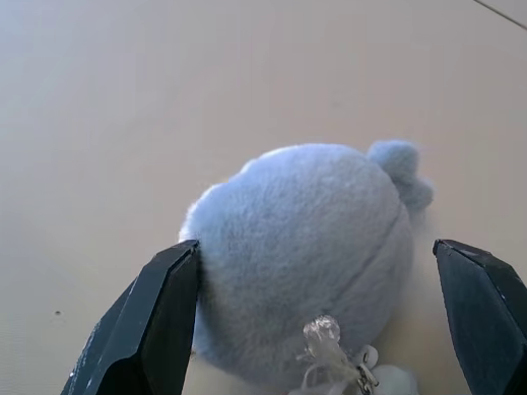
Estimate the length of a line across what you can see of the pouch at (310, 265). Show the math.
Actual span ≈ 6.4 cm
Edge pixels: (203, 280), (411, 252)
Span in pixels = √((411 - 203)² + (280 - 252)²) = 210 px
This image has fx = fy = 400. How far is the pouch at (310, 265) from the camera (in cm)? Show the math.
Depth = focal length × actual span / span in pixels = 400 × 6.4 / 210 = 12.2 cm
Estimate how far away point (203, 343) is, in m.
0.117
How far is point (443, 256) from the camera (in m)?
0.116
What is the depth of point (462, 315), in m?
0.104
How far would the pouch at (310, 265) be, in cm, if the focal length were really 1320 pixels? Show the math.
Depth = focal length × actual span / span in pixels = 1320 × 6.4 / 210 = 40.2 cm
